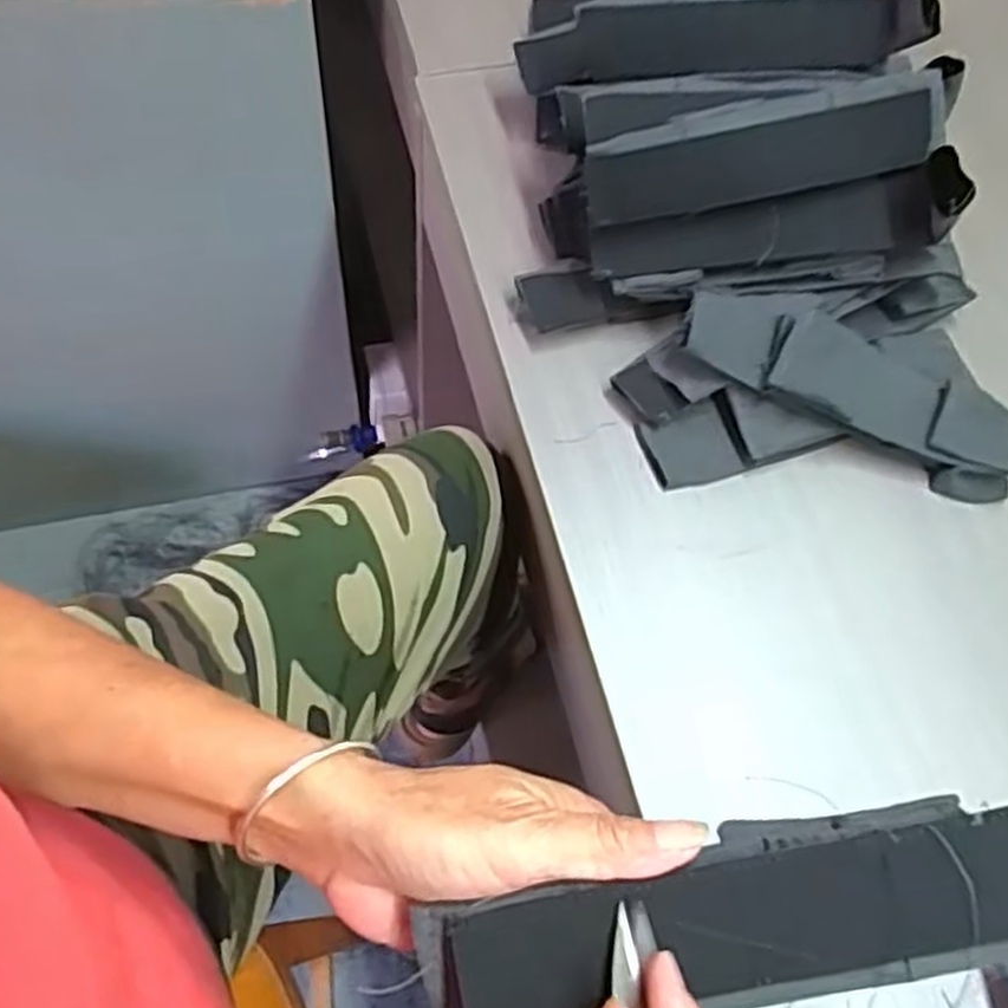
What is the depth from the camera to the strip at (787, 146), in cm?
48.5
